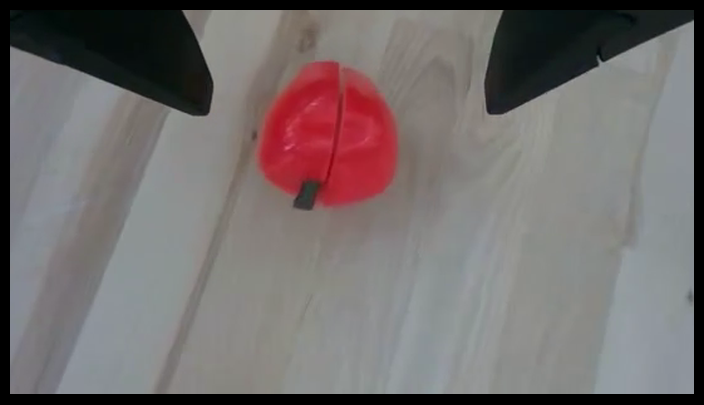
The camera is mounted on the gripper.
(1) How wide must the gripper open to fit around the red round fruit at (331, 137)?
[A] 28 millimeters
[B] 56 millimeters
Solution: [B] 56 millimeters
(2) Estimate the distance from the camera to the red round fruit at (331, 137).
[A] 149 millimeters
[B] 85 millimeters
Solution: [A] 149 millimeters
